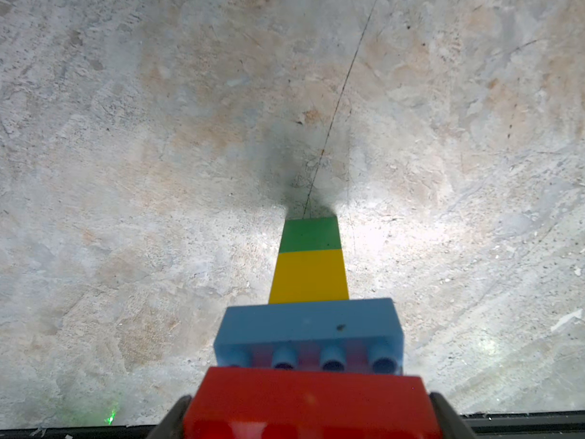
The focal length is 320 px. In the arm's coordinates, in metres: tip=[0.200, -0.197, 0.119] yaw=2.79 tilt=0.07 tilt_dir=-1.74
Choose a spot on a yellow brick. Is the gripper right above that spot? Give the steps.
Yellow brick: pixel (308, 272)
Going straight down, the gripper lands at: (311, 407)
Offset right in the picture: about -0.001 m
Offset up in the picture: about 0.009 m
Picture right, in the arm's axes = (cos(yaw), sin(yaw)) = (cos(2.79), sin(2.79)) = (-0.939, 0.344)
Picture up, in the arm's axes = (-sin(yaw), cos(yaw)) = (-0.344, -0.939)
Move = offset right * picture right + offset up * picture up = -0.001 * (-0.939, 0.344) + 0.009 * (-0.344, -0.939) = (-0.002, -0.009) m
Goal = tip + move = (0.200, -0.197) + (-0.002, -0.009) = (0.198, -0.206) m
Distance to move = sqrt((-0.002)^2 + (-0.009)^2) = 0.009 m
Lined up (within 0.02 m)? 0.009 < 0.02, so yes
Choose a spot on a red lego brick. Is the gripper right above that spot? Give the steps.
Red lego brick: pixel (308, 438)
Going straight down, the gripper lands at: (311, 407)
Offset right in the picture: about 0.000 m
Offset up in the picture: about 0.011 m (measured in the arm's xy plane; from this camera angle, the point appears below the landing spot)
Picture right, in the arm's axes = (cos(yaw), sin(yaw)) = (cos(2.79), sin(2.79)) = (-0.939, 0.344)
Picture up, in the arm's axes = (-sin(yaw), cos(yaw)) = (-0.344, -0.939)
Move = offset right * picture right + offset up * picture up = 0.000 * (-0.939, 0.344) + 0.011 * (-0.344, -0.939) = (-0.004, -0.010) m
Goal = tip + move = (0.200, -0.197) + (-0.004, -0.010) = (0.196, -0.207) m
Distance to move = sqrt((-0.004)^2 + (-0.010)^2) = 0.011 m
Lined up (within 0.02 m)? 0.011 < 0.02, so yes
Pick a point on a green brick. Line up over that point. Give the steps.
Green brick: pixel (308, 234)
Going straight down, the gripper lands at: (311, 407)
Offset right in the picture: about -0.002 m
Offset up in the picture: about 0.011 m
Picture right, in the arm's axes = (cos(yaw), sin(yaw)) = (cos(2.79), sin(2.79)) = (-0.939, 0.344)
Picture up, in the arm's axes = (-sin(yaw), cos(yaw)) = (-0.344, -0.939)
Move = offset right * picture right + offset up * picture up = -0.002 * (-0.939, 0.344) + 0.011 * (-0.344, -0.939) = (-0.002, -0.011) m
Goal = tip + move = (0.200, -0.197) + (-0.002, -0.011) = (0.198, -0.208) m
Distance to move = sqrt((-0.002)^2 + (-0.011)^2) = 0.011 m
Already lined up (within 0.02 m)? 0.011 < 0.02, so yes
